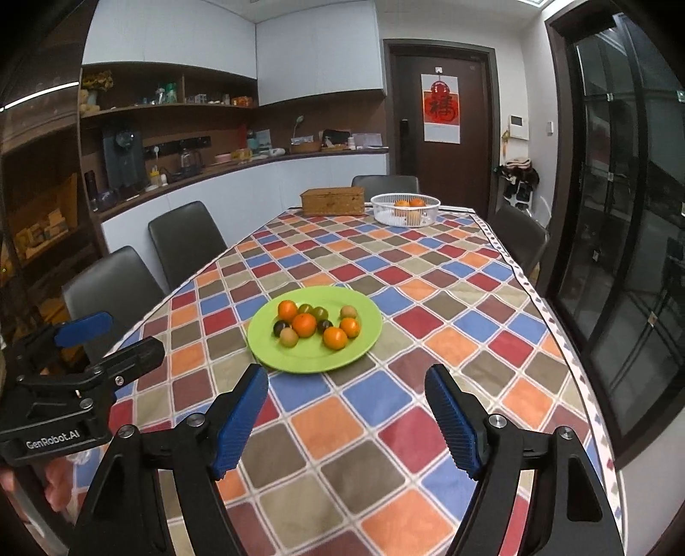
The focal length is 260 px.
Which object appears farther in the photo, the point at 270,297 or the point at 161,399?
the point at 270,297

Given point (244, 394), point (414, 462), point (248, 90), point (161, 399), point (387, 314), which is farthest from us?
point (248, 90)

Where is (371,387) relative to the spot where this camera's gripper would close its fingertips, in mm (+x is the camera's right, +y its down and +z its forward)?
(32, 85, 201)

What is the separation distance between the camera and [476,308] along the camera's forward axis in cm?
46.1

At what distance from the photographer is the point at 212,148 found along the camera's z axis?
168.0 centimetres

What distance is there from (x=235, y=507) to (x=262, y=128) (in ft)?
8.703

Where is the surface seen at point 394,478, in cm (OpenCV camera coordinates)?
(5.0, 18.9, 22.1)

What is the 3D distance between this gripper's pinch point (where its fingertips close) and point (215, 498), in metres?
0.091

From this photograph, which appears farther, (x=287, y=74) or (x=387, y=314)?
(x=287, y=74)

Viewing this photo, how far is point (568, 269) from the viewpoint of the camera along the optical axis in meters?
1.407

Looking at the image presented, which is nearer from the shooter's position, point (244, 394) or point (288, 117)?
point (244, 394)

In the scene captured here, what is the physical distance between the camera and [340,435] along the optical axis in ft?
0.894

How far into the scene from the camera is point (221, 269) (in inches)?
26.80

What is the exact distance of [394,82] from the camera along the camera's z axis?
1.759 metres

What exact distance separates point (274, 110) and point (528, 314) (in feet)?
8.078

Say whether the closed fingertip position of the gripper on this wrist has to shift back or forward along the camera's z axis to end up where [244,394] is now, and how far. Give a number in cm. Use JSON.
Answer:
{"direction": "back", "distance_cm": 3.4}

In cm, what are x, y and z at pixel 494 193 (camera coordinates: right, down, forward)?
(130.5, -89.9, 194.6)

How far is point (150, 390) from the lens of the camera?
1.042ft

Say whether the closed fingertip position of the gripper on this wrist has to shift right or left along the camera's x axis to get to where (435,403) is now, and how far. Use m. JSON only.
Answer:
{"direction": "right", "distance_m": 0.038}

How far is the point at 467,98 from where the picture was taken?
1.682 meters

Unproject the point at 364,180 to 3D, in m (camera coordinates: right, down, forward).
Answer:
(0.094, -0.610, 1.319)

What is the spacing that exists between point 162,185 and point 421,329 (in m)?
1.627

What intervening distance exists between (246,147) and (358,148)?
108.2cm

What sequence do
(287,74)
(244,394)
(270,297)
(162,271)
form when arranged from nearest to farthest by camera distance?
(244,394) → (270,297) → (162,271) → (287,74)

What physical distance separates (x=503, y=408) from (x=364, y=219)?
0.826 meters

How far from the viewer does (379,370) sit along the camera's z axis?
1.165 feet

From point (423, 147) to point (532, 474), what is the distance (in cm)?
245.8
